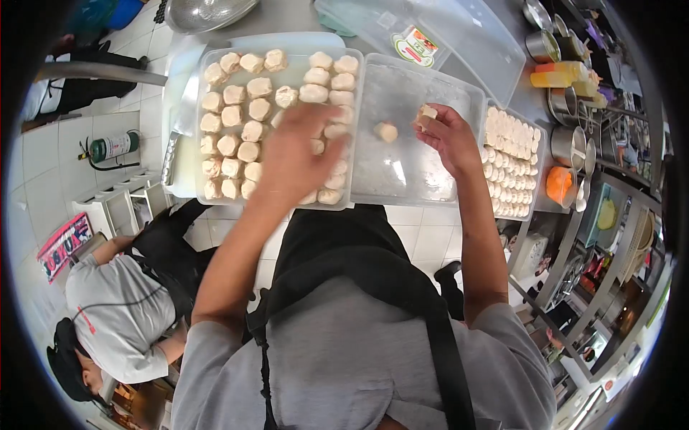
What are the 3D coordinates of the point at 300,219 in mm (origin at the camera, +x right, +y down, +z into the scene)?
(-141, 32, 726)

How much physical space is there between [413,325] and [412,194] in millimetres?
329

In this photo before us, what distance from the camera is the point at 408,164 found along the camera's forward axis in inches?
18.26

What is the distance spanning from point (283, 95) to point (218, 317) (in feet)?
1.19

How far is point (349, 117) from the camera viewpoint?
353mm

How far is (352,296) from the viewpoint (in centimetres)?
25.3

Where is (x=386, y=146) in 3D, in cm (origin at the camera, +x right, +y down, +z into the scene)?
(8.9, -13.1, 43.7)

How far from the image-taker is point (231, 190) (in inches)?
14.48

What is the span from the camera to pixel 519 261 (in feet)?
3.08

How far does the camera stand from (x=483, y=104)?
1.276 feet

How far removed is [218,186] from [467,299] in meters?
0.52

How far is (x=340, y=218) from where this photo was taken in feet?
2.36

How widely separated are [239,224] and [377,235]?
1.550 ft

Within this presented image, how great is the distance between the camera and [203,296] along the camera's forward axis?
26.7cm

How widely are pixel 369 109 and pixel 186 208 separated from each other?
1.06 metres

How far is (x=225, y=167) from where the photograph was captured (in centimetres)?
34.9

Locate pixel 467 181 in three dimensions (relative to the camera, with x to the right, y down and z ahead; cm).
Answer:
(20.8, -4.8, 32.5)
